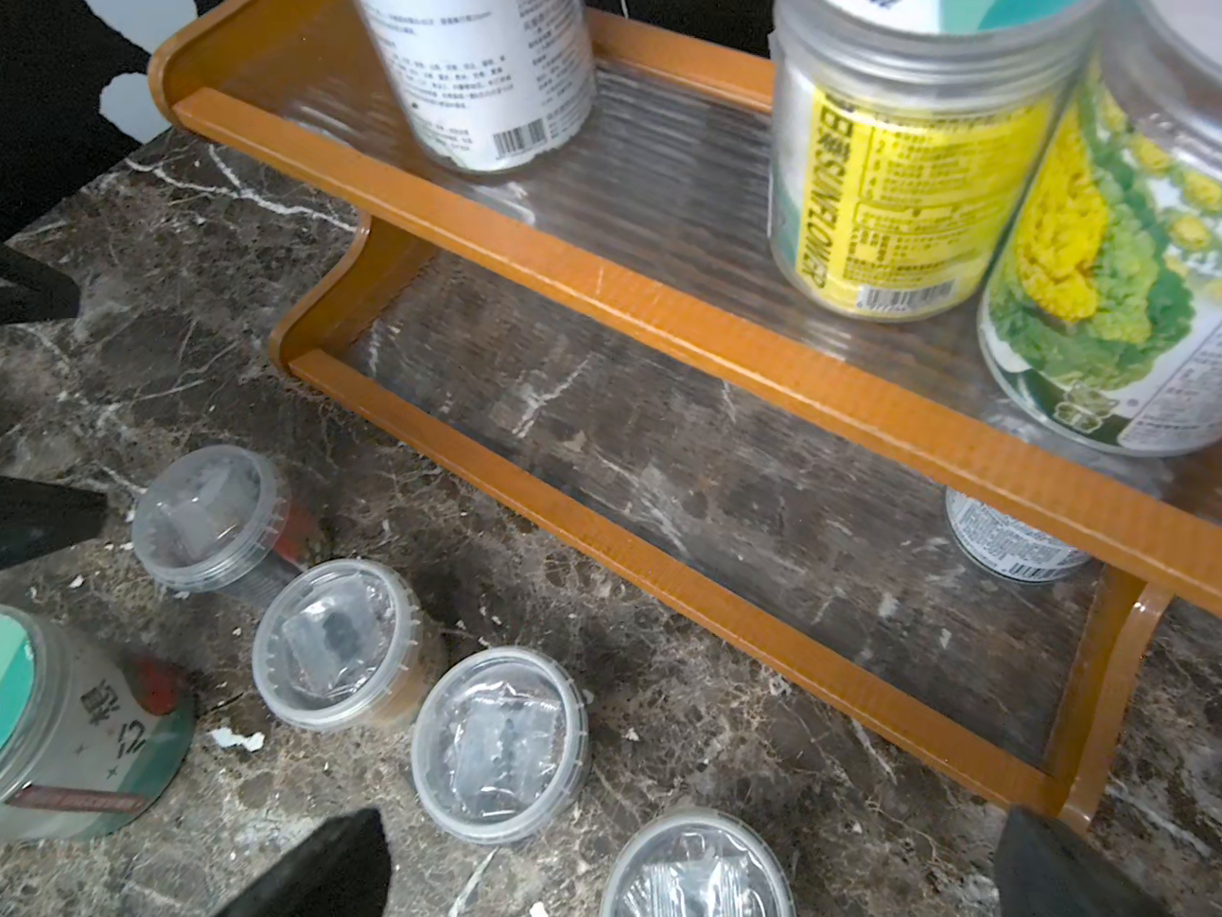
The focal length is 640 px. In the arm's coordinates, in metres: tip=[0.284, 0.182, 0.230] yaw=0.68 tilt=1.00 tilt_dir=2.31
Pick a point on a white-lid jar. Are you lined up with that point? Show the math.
White-lid jar: at (933, 9)
Where the gripper would land, going straight down: (723, 865)
Gap right in the image ~ 0.059 m
Gap up in the image ~ 0.159 m
Image right, in the arm's axes = (cos(yaw), sin(yaw)) = (cos(0.68), sin(0.68)) = (0.778, 0.629)
Image up, in the arm's axes = (-sin(yaw), cos(yaw)) = (-0.629, 0.778)
Move = gap right * image right + gap up * image up = 0.059 * (0.778, 0.629) + 0.159 * (-0.629, 0.778) = (-0.054, 0.161) m
Target = tip + move = (0.284, 0.182) + (-0.054, 0.161) = (0.230, 0.343) m
Length of the move = sqrt((-0.054)**2 + 0.161**2) = 0.170 m
Lined up (within 0.02 m)? 0.170 >= 0.02, so no
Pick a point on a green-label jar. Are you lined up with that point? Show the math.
Green-label jar: at (7, 731)
Where the gripper would land, going straight down: (723, 865)
Gap right in the image ~ -0.280 m
Gap up in the image ~ 0.040 m
Image right, in the arm's axes = (cos(yaw), sin(yaw)) = (cos(0.68), sin(0.68)) = (0.778, 0.629)
Image up, in the arm's axes = (-sin(yaw), cos(yaw)) = (-0.629, 0.778)
Move = gap right * image right + gap up * image up = -0.280 * (0.778, 0.629) + 0.040 * (-0.629, 0.778) = (-0.243, -0.145) m
Target = tip + move = (0.284, 0.182) + (-0.243, -0.145) = (0.041, 0.037) m
Length of the move = sqrt((-0.243)**2 + (-0.145)**2) = 0.283 m
Lined up (within 0.02 m)? 0.283 >= 0.02, so no
